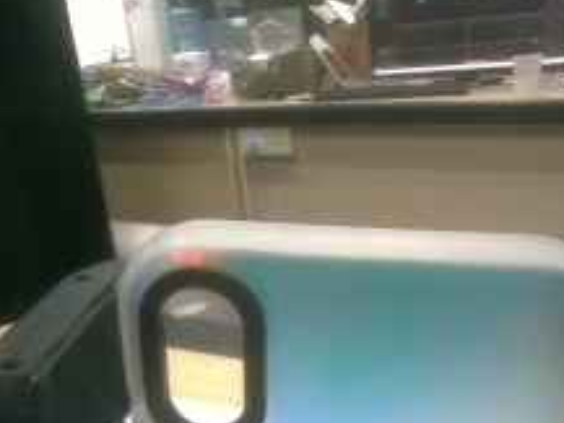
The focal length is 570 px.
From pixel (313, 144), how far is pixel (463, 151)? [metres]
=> In the real scene, pixel (313, 144) and pixel (463, 151) are separated by 0.43m, point to point.
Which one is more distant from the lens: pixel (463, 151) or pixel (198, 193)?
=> Of pixel (463, 151) and pixel (198, 193), the one farther from the camera is pixel (198, 193).
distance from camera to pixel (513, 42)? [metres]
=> The image puts pixel (513, 42) at a depth of 1.71m.
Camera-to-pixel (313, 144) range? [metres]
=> The distance between the lens and pixel (313, 144) is 1.68m.
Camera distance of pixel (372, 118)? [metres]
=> From the lens, pixel (372, 118) is about 1.52m away.
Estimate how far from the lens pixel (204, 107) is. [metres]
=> The image puts pixel (204, 107) at a depth of 1.71m.
